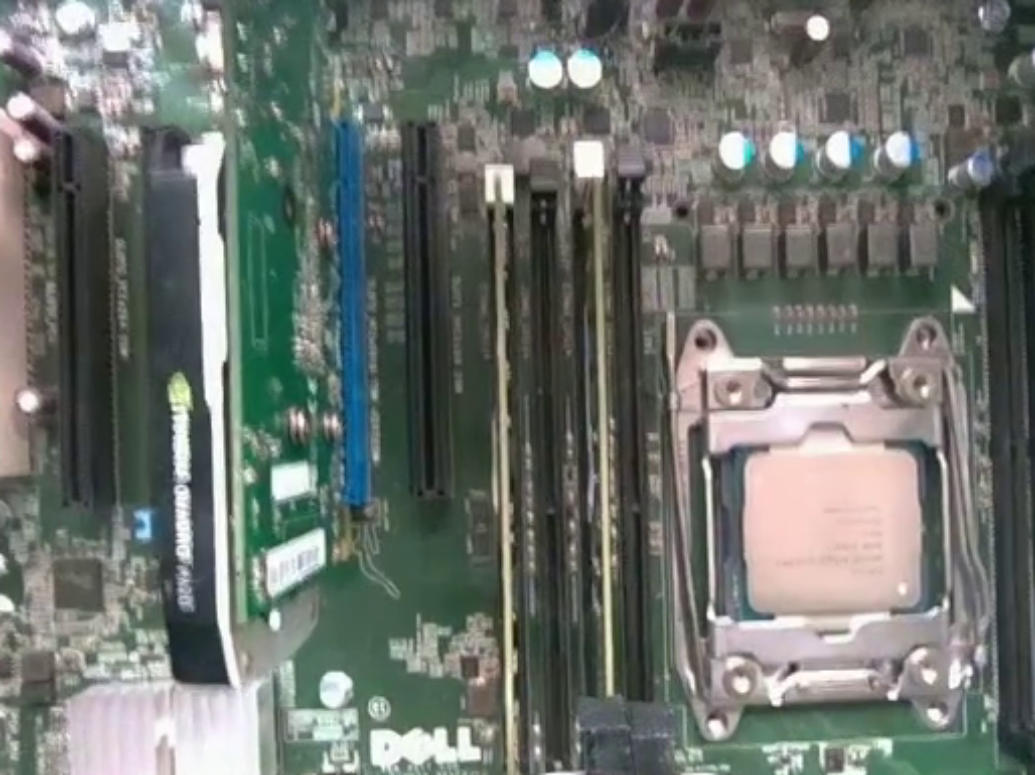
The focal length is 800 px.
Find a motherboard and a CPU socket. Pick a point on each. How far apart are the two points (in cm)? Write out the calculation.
Motherboard: pixel (490, 337), depth ≈ 19.6 cm
CPU socket: pixel (830, 584), depth ≈ 19.2 cm
Difference across the image ≈ 10.2 cm
Depth difference = 19.6 - 19.2 = 0.4 cm
Distance = sqrt(difference across the image^2 + depth difference^2) = sqrt(10.2^2 + 0.4^2) = 10.2 cm
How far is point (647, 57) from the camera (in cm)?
19.8
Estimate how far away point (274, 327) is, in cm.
14.0
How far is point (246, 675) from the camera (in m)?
0.132
